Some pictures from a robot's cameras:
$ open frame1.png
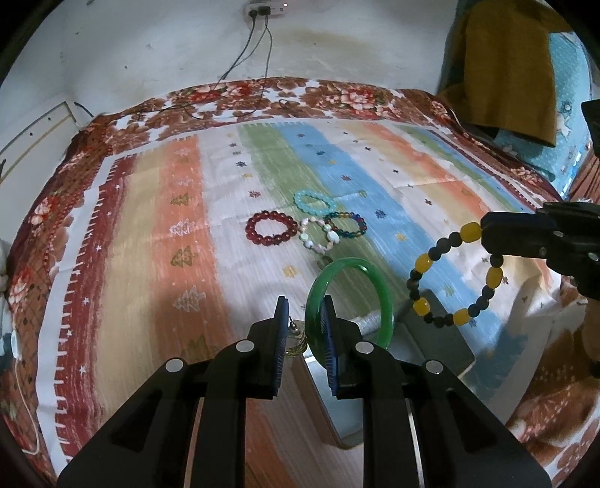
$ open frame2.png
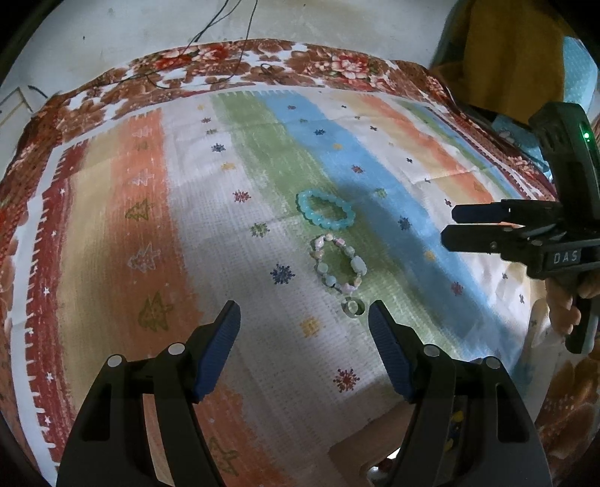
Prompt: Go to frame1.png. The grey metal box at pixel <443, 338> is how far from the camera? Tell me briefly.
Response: Estimated at 185 millimeters.

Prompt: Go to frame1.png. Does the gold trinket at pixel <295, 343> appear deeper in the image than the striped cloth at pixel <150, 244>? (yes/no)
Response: no

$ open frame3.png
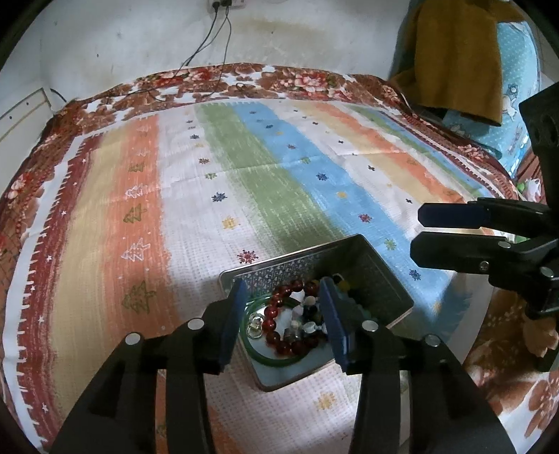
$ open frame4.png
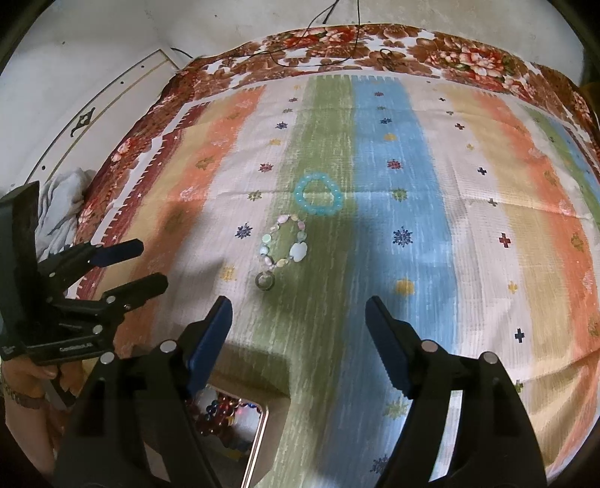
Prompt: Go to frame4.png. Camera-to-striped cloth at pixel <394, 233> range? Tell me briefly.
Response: About 241 millimeters.

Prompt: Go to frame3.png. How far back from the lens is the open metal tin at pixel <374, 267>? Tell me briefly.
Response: Looks like 190 millimeters.

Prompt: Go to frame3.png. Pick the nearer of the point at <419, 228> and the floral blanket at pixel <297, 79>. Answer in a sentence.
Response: The nearer one is the point at <419, 228>.

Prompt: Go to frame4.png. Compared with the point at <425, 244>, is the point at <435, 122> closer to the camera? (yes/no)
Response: no

